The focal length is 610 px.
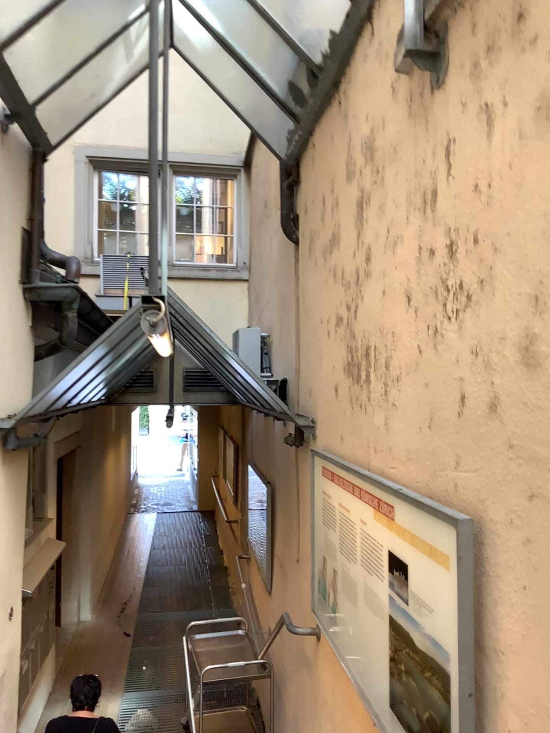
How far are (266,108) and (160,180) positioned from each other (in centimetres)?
229

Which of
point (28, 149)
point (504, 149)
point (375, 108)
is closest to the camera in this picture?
point (504, 149)

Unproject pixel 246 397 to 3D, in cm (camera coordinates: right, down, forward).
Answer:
(-19, 21, 382)

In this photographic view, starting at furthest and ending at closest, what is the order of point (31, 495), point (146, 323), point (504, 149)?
point (31, 495), point (146, 323), point (504, 149)

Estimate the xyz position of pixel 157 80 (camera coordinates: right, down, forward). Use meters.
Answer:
(-0.33, -0.78, 1.68)

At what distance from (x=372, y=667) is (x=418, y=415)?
100 cm

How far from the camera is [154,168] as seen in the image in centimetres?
162

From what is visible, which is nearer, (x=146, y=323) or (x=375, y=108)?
(x=146, y=323)

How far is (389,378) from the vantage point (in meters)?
2.25

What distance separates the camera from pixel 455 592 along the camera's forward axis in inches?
62.6

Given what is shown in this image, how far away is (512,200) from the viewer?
141 centimetres

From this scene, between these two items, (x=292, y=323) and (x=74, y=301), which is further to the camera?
(x=292, y=323)

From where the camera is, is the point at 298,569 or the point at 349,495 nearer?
the point at 349,495

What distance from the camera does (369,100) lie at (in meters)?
2.45

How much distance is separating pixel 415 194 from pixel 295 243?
2.30 metres

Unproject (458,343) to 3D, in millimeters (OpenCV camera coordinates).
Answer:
(503, -57, 1690)

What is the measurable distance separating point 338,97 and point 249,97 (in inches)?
28.9

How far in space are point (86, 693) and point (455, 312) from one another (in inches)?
128

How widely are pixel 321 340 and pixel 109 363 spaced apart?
6.21 ft

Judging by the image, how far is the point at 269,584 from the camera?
15.9ft

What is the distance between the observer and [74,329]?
13.3 ft

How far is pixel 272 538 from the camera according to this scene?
4.88 metres

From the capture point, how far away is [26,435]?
151 inches
